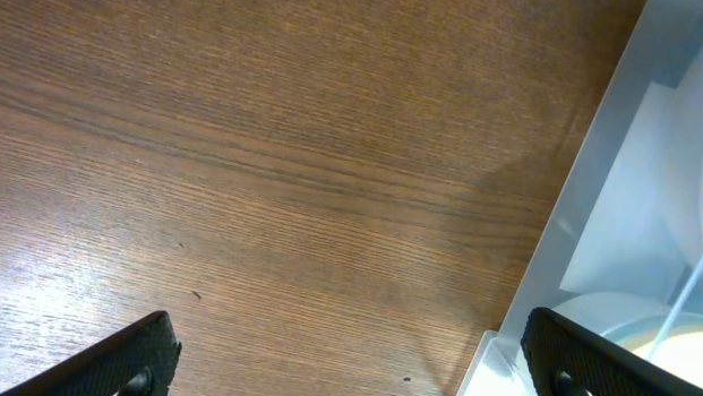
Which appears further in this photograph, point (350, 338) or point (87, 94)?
point (350, 338)

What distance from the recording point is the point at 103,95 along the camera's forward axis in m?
0.192

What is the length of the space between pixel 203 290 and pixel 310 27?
0.160m

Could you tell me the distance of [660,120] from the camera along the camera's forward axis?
20.0 centimetres

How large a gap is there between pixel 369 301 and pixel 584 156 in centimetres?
15.0

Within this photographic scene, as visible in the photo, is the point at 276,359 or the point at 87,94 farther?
the point at 276,359

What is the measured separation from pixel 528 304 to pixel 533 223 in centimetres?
5.3

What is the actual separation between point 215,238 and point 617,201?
0.235m

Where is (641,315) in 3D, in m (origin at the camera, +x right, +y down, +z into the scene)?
(0.184, 0.074, 0.229)

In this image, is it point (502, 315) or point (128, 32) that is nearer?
point (128, 32)

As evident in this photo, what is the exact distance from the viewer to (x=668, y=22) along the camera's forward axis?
189 mm

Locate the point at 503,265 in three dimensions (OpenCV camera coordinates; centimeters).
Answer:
(9.2, 4.1, 22.0)

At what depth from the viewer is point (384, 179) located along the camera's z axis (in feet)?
0.678

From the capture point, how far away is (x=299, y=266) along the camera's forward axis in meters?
0.216

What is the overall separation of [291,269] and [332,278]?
25mm

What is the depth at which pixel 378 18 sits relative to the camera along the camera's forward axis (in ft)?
0.618

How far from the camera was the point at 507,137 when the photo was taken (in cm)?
20.4

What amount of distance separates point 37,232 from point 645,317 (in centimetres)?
36.9

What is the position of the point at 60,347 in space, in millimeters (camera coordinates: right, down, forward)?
(-177, 91, 223)

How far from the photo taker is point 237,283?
217mm

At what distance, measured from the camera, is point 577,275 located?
8.78 inches
